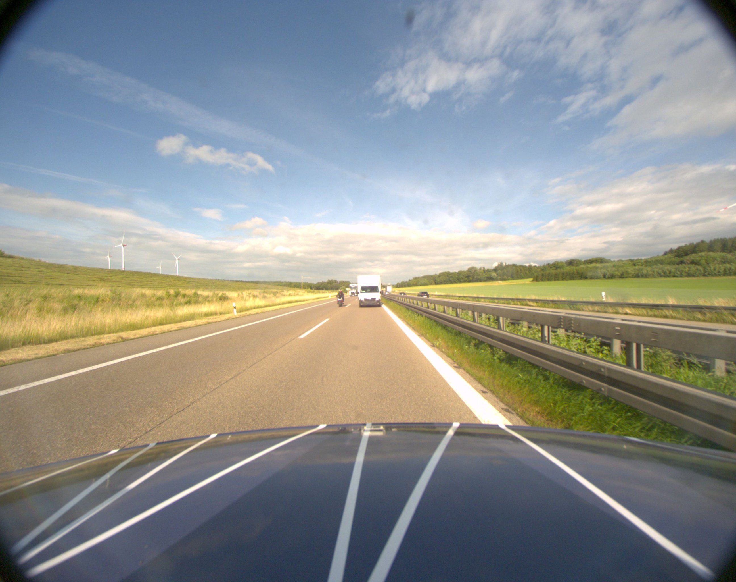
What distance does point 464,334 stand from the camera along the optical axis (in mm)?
6317

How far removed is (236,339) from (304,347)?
3500 mm

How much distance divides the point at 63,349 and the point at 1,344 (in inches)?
70.2

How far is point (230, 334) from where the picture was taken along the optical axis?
10913 mm

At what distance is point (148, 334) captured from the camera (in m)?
12.1

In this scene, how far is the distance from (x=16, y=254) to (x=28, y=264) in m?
21.9

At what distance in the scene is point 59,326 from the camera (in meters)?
10.6

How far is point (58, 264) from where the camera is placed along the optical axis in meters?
57.2

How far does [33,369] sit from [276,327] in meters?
7.12

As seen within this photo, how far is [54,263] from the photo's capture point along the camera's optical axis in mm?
59920

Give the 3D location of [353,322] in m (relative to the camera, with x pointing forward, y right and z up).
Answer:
(13.31, -0.81, -1.50)

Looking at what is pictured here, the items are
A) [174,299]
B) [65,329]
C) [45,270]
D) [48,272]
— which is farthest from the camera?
[45,270]

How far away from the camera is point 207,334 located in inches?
450

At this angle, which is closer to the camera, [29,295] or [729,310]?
[729,310]

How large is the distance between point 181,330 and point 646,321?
915 inches

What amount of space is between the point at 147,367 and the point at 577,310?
2523 cm

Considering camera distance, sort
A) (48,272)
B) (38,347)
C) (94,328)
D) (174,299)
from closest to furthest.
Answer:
(38,347), (94,328), (174,299), (48,272)

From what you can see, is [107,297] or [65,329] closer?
[65,329]

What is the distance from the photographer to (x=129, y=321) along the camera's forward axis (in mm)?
14270

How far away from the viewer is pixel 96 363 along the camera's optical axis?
22.7ft

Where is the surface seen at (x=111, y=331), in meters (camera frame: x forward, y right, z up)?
(12.49, -12.47, -1.82)

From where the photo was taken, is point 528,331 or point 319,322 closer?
point 528,331

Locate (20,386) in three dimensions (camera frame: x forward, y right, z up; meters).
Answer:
(5.20, -7.02, -1.85)
